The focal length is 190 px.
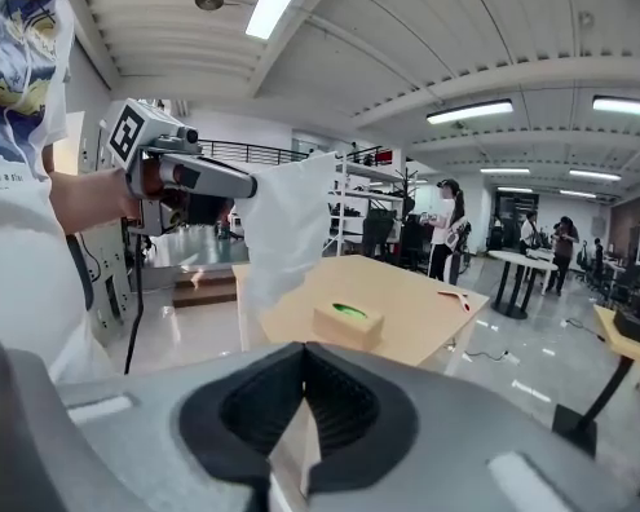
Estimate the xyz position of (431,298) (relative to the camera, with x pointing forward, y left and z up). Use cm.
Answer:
(81.8, -50.4, -19.3)

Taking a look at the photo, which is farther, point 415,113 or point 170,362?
point 415,113

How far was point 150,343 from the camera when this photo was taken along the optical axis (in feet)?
4.143

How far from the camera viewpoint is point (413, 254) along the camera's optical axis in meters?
2.779

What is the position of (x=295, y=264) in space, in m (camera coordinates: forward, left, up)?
(0.206, 0.026, -0.009)

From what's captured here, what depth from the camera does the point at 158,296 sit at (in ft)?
6.539

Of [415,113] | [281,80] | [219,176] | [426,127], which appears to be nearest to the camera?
[219,176]

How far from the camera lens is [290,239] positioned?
19.8 centimetres

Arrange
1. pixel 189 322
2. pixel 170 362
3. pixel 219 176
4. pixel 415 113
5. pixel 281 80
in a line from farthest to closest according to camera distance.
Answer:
pixel 415 113 > pixel 281 80 > pixel 189 322 > pixel 170 362 > pixel 219 176

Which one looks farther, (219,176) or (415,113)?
(415,113)

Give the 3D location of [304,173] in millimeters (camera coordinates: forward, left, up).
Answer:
(181, 15, 81)

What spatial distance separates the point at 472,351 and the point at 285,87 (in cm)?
381.7

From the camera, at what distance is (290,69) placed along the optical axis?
177.7cm

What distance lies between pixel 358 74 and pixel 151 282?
3.920 m

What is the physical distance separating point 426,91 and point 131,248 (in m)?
4.476

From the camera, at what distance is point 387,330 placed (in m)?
0.581

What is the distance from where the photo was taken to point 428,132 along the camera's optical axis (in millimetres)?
3198

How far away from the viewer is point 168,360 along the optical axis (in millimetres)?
1166

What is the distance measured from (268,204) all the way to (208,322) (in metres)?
2.025

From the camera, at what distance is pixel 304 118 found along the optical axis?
2.656 m

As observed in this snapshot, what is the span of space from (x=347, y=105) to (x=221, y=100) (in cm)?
194.4

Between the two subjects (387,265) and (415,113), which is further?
(415,113)

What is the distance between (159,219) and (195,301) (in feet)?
7.474
